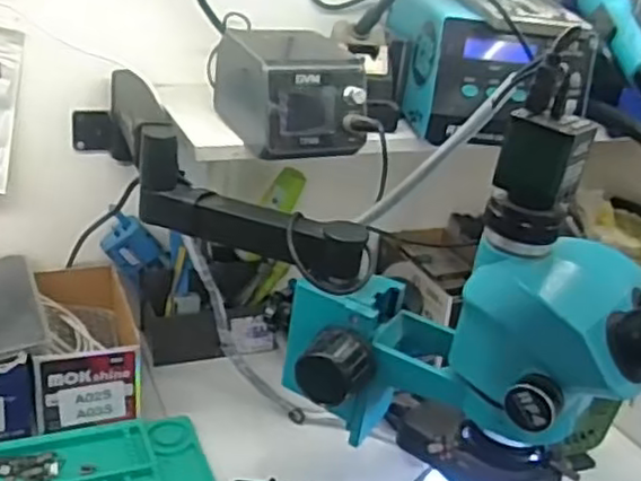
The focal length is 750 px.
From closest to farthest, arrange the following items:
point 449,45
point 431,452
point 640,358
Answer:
point 640,358
point 431,452
point 449,45

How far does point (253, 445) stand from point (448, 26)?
42.8 cm

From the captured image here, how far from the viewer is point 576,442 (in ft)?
2.401

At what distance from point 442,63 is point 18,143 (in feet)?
1.384

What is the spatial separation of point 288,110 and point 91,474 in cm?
35.8

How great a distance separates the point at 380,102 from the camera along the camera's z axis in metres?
0.712

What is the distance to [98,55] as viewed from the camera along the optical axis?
0.730 m

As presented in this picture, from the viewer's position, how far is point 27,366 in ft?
2.113

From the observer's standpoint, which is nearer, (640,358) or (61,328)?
(640,358)

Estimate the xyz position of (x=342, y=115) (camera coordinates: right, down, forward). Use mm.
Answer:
(18, -103, 618)

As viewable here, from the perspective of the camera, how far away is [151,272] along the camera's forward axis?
823mm

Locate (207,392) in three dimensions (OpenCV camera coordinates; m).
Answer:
(-0.118, 0.158, 0.777)

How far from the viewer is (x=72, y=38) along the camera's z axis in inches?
28.39

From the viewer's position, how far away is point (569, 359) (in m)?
0.466

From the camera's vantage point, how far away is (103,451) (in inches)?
26.38

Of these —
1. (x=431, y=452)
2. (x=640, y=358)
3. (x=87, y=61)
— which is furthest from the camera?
(x=87, y=61)

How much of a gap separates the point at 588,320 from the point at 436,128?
26.4cm

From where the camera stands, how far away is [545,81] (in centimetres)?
48.2

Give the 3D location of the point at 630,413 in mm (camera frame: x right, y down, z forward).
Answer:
(311, 174, 768)

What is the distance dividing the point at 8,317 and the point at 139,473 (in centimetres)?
21.4

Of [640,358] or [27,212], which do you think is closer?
[640,358]

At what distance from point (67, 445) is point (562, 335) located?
0.450m
